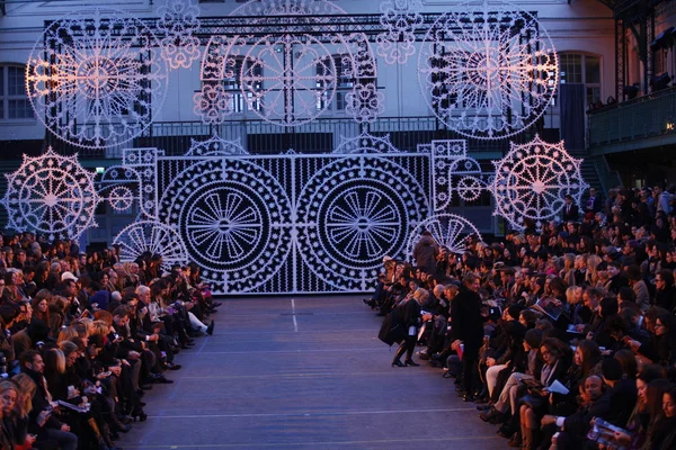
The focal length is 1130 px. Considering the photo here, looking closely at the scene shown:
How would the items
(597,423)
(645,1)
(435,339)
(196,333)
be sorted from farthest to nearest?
(645,1) > (196,333) > (435,339) > (597,423)

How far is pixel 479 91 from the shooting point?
79.4 feet

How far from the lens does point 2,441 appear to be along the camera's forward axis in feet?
28.4

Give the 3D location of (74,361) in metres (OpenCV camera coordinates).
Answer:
(-2.51, 1.30, 10.76)

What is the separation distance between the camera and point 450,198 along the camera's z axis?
76.4 ft

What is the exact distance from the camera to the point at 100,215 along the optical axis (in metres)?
30.8

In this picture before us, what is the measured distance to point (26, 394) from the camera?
8.97 meters

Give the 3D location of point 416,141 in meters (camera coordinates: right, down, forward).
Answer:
(2.03, -2.18, 29.27)

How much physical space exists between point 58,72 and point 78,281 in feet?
25.0

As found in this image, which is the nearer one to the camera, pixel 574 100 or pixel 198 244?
pixel 198 244

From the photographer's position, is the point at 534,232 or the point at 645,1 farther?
the point at 645,1

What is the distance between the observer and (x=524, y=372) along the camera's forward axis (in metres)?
11.5

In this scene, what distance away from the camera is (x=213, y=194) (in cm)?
2367

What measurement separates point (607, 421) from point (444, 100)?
66.1ft

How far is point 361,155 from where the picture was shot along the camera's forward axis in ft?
77.4

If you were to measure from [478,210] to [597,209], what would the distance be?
335 inches

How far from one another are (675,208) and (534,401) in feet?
34.3

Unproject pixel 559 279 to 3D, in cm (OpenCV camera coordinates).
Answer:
(275, 68, 1405)

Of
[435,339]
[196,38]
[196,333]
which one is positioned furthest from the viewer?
[196,38]

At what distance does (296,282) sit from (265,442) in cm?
1293

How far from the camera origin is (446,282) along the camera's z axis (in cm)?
1672

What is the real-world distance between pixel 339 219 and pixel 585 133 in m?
9.60

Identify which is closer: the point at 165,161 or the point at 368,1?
the point at 165,161
